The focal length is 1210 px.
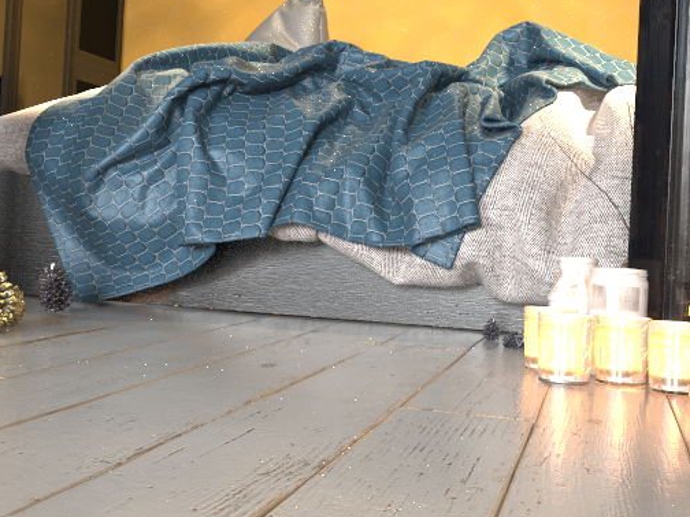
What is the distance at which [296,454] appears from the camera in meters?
1.12

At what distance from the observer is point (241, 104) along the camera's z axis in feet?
8.87

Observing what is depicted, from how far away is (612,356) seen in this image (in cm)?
178

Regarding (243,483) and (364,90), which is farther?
(364,90)

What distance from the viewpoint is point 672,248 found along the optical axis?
198 centimetres

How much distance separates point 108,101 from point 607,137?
3.61 feet

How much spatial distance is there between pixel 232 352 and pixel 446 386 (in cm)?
40

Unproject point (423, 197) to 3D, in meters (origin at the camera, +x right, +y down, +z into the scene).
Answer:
(0.16, -0.12, 2.44)

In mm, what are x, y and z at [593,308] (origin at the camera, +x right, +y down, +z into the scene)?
(377, 75, 1901)

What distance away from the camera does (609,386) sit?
179 cm

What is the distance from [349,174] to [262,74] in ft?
1.12

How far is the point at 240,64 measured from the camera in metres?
2.69

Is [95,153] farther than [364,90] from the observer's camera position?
No

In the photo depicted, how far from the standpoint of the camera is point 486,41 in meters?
4.71

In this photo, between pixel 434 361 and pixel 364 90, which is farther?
pixel 364 90

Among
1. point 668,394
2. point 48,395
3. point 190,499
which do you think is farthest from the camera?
point 668,394

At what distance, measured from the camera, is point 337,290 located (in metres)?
2.64

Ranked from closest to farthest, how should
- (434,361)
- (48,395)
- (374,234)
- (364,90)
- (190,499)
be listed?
(190,499), (48,395), (434,361), (374,234), (364,90)

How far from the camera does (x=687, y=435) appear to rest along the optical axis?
1383mm

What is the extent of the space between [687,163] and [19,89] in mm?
2792

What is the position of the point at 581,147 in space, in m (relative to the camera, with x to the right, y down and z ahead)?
(0.48, -0.23, 2.52)

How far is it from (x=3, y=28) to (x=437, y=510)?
3439 mm

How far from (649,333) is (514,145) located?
80cm
